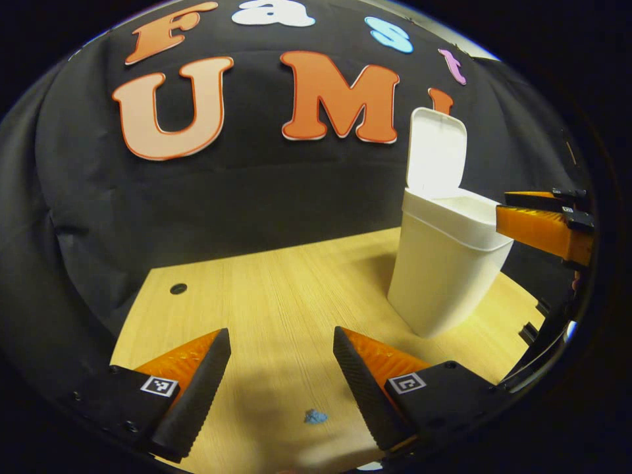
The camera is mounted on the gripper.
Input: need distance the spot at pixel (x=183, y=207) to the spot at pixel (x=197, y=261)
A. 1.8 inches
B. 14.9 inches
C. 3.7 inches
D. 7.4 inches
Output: D
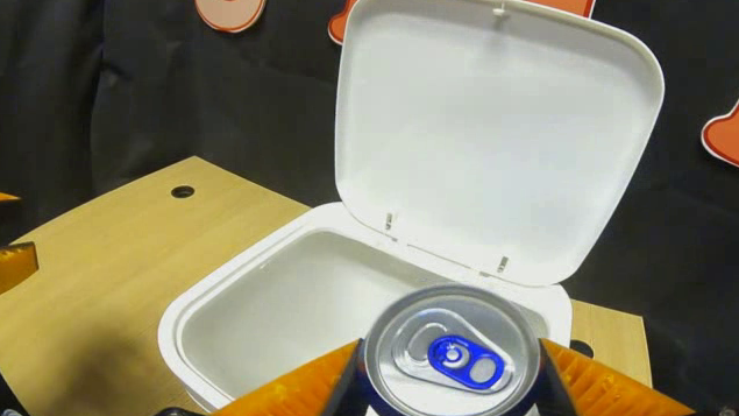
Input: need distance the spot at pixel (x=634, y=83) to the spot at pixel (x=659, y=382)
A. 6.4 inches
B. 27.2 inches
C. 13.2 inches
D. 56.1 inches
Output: B
